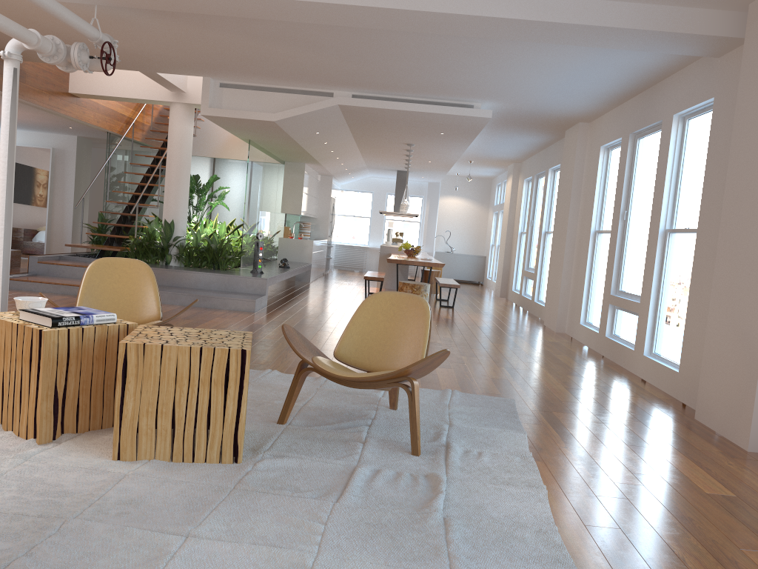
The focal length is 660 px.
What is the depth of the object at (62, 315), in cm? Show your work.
Opposite edges: (19, 318), (116, 315)
Actual span ≈ 46.9 cm
Apparent span = √((116 - 19)² + (318 - 315)²) = 97 px
Depth = focal length · actual span / apparent span = 660 · 46.9 / 97 = 319.1 cm
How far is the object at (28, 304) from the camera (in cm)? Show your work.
Opposite edges: (15, 303), (48, 300)
Actual span ≈ 16.2 cm
Apparent span = √((48 - 15)² + (303 - 300)²) = 33 px
Depth = focal length · actual span / apparent span = 660 · 16.2 / 33 = 324.0 cm
